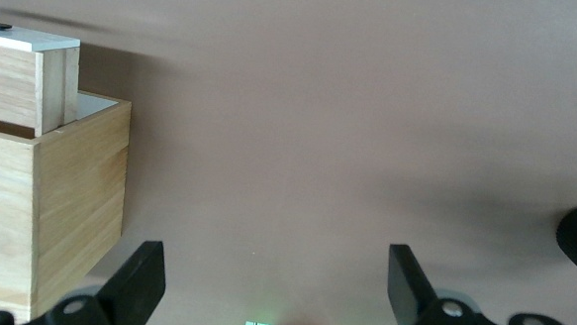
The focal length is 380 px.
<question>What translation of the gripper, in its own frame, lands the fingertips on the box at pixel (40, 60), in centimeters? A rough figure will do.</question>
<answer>left by 28, up by 9, forward by 26</answer>
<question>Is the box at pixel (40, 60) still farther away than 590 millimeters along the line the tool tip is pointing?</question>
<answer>No</answer>
